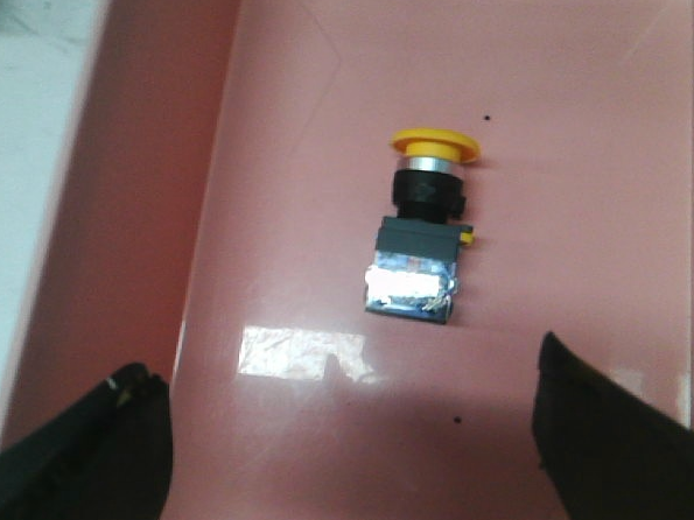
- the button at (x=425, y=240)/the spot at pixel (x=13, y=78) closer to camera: The button at (x=425, y=240).
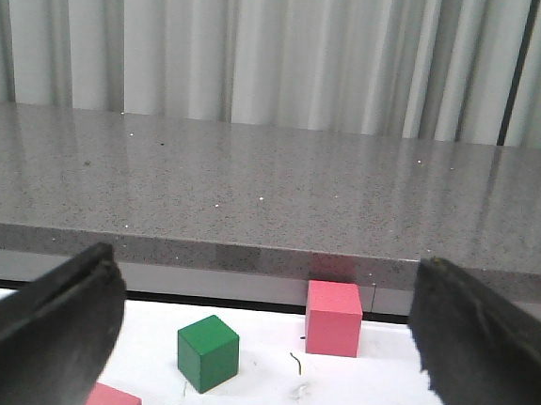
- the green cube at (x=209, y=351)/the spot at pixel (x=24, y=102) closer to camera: The green cube at (x=209, y=351).
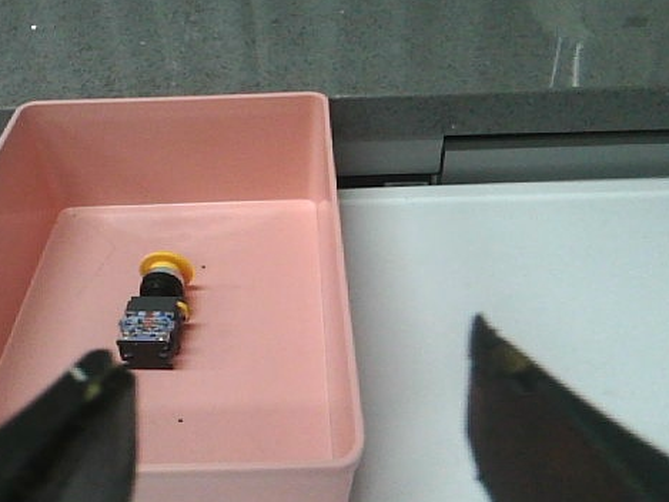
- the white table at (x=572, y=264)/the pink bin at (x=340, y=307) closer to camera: The pink bin.
